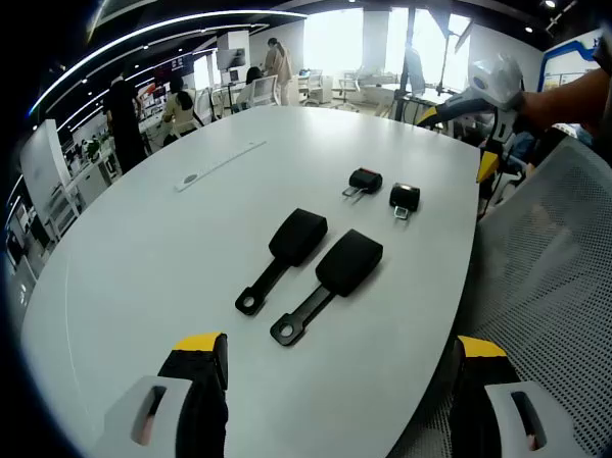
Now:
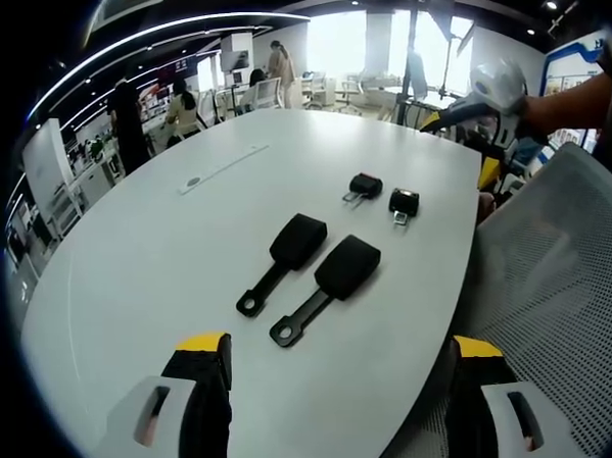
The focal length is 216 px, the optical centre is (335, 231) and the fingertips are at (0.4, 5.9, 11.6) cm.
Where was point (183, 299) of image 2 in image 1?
[179, 296]
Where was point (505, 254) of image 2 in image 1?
[505, 249]
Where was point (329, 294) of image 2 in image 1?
[331, 290]
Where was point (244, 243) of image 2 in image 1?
[242, 239]
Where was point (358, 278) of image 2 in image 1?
[360, 274]
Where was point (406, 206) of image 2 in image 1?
[406, 201]
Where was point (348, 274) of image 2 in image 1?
[350, 270]
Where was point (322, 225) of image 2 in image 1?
[322, 220]
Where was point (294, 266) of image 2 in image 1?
[295, 262]
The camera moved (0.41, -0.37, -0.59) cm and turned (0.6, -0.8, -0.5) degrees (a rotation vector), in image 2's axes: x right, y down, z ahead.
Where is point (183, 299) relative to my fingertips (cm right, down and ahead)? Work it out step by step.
Match in image 1: (179, 296)
Lens distortion: too large to triangulate
Depth by eye ≈ 21.2 cm
Right of the camera ≈ -19.1 cm
Down from the camera ≈ 8.6 cm
Offset = (right, down, depth) - fingertips = (-19.1, 8.6, 21.2) - (0.4, 5.9, 11.6) = (-19.5, 2.7, 9.6) cm
Between the fingers? no
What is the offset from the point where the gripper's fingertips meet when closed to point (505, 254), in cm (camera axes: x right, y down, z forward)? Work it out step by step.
Match in image 1: (505, 249)
Lens distortion: too large to triangulate
Depth by eye ≈ 21.7 cm
Right of the camera ≈ 22.2 cm
Down from the camera ≈ 3.0 cm
Offset = (right, down, depth) - fingertips = (22.2, 3.0, 21.7) - (0.4, 5.9, 11.6) = (21.8, -2.9, 10.1) cm
Between the fingers? no
